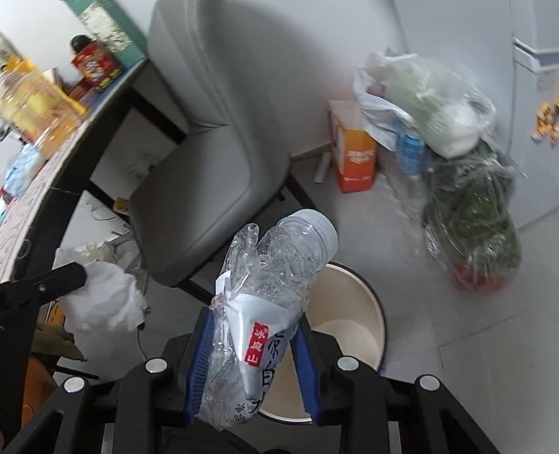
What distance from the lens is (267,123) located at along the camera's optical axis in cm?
51.1

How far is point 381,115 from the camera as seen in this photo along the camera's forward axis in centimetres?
65.0

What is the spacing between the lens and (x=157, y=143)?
980 mm

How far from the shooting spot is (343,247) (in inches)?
35.11

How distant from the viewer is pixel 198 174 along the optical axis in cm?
66.4

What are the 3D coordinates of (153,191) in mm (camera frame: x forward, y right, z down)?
(730, -355, -103)

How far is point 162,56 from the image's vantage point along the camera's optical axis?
61.6 centimetres

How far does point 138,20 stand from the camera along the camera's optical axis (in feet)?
1.919

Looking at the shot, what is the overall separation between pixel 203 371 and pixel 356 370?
5.2cm

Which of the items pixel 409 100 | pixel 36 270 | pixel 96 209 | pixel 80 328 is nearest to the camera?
pixel 80 328

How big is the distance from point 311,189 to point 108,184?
0.882 meters

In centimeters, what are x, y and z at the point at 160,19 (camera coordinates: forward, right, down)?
(54.9, -29.9, -57.0)

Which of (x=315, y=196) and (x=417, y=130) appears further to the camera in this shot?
(x=315, y=196)

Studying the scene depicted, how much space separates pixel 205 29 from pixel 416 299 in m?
0.789

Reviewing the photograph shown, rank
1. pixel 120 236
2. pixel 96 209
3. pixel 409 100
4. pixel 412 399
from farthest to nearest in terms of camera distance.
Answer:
1. pixel 120 236
2. pixel 96 209
3. pixel 409 100
4. pixel 412 399

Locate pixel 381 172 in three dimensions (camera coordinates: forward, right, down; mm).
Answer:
(947, 368, -197)

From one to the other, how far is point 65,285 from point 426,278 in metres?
0.820

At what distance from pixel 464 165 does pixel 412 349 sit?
1.551 ft

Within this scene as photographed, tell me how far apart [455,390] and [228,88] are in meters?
0.839

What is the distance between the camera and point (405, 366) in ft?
2.018

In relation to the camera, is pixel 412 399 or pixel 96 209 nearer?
pixel 412 399

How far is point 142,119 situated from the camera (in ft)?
2.899

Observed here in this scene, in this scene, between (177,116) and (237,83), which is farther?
(177,116)
